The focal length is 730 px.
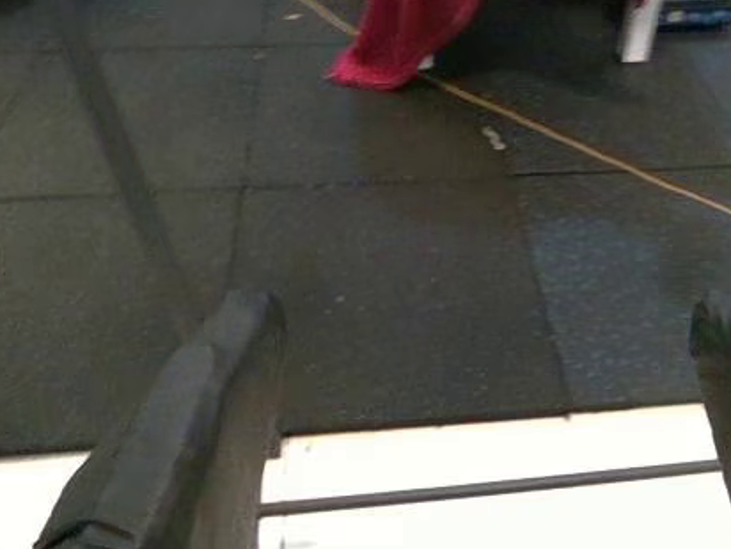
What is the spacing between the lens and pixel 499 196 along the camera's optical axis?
1.12 metres

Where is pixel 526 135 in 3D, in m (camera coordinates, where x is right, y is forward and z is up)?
(0.275, 1.212, 0.236)

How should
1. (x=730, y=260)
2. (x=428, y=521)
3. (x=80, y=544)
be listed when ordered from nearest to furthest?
(x=80, y=544)
(x=428, y=521)
(x=730, y=260)

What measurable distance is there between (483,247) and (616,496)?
0.39m

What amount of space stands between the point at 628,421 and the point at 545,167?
45.0cm

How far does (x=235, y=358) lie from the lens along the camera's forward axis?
8.5 centimetres

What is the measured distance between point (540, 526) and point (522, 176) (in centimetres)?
55.3

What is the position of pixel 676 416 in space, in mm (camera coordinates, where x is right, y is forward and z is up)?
(391, 888, -179)

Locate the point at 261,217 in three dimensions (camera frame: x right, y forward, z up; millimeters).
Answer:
(-153, 1100, 85)

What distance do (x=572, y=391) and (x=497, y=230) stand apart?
28.1cm

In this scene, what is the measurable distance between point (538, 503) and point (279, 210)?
55.9 cm

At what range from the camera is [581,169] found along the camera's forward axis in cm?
115.8

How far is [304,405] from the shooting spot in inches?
35.74

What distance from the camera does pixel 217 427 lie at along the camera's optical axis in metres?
0.08

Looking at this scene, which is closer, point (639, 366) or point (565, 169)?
point (639, 366)

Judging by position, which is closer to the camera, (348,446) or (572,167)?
(348,446)

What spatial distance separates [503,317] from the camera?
977 millimetres

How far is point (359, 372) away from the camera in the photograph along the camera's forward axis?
36.77 inches

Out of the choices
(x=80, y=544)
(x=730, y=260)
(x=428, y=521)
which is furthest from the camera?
(x=730, y=260)

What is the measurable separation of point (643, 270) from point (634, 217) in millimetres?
106

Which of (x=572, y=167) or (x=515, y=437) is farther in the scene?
(x=572, y=167)

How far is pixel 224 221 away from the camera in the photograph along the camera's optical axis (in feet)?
3.61

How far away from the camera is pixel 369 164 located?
117.2cm
